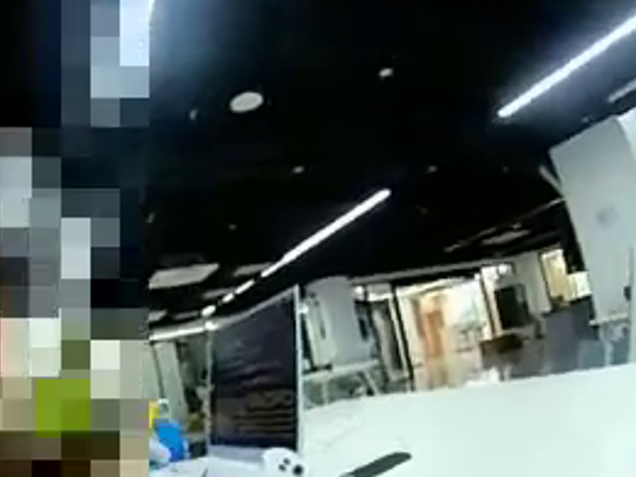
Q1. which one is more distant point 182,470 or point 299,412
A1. point 182,470

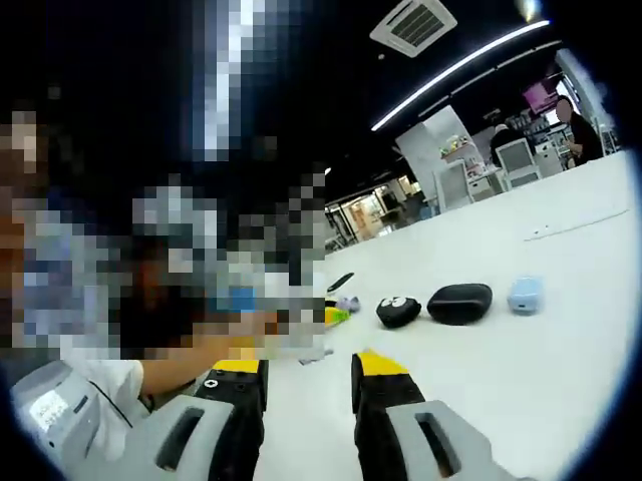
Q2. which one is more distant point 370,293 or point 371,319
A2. point 370,293

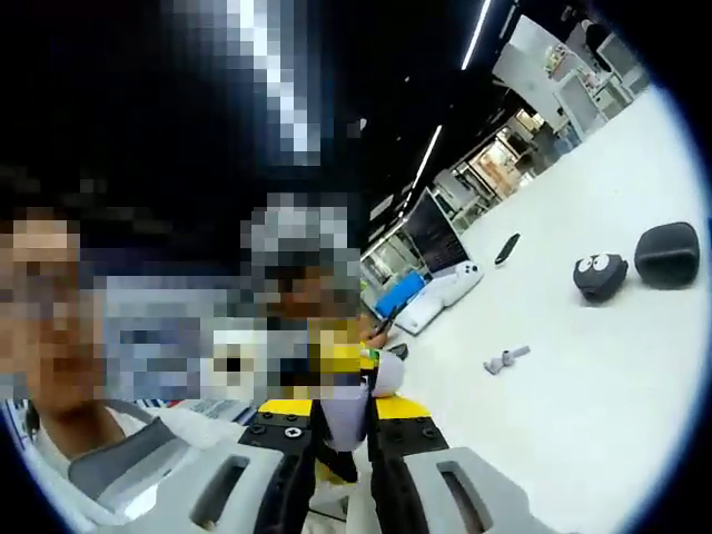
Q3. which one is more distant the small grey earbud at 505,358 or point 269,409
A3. small grey earbud at 505,358

